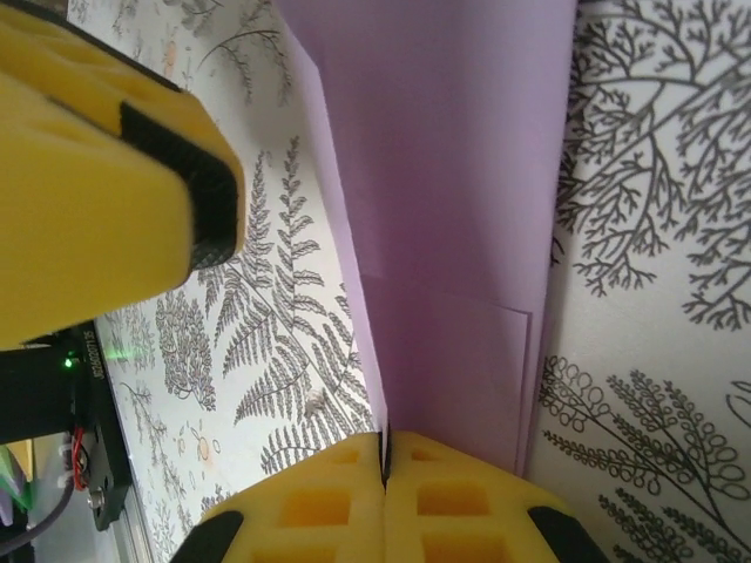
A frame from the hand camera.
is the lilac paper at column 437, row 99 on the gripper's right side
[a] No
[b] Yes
[b]
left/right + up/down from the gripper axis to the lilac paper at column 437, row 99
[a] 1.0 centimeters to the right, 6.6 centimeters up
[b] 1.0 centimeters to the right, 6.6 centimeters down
[a]
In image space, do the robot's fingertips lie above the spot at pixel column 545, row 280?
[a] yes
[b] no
[b]
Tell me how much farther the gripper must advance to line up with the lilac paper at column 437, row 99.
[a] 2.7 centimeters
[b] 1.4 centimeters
[a]
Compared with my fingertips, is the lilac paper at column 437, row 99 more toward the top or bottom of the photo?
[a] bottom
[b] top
[b]
